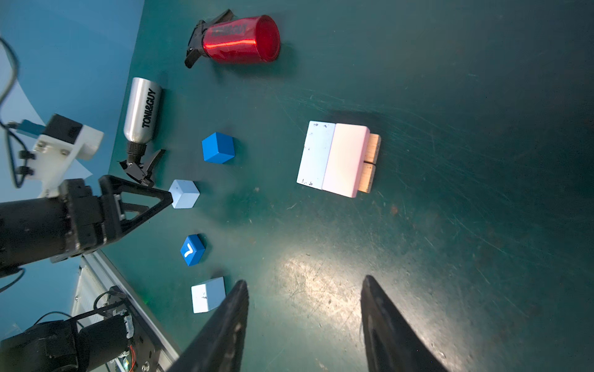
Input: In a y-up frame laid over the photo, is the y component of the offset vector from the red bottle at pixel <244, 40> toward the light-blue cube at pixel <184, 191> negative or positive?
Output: negative
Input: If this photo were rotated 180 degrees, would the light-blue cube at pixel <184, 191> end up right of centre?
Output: yes
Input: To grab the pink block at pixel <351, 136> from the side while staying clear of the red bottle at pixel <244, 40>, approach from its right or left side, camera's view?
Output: right
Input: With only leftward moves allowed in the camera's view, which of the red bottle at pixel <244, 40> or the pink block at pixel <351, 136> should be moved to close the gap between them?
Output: the pink block
